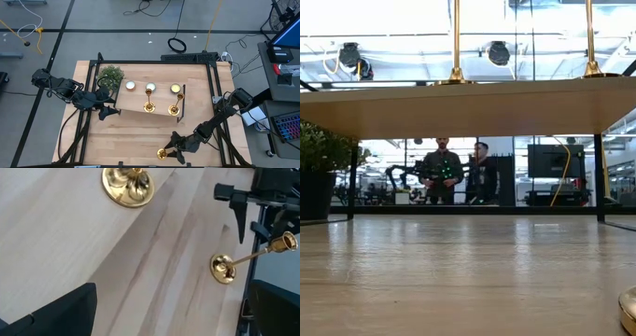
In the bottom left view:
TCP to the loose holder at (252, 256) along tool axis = 33cm
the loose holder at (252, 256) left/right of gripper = right
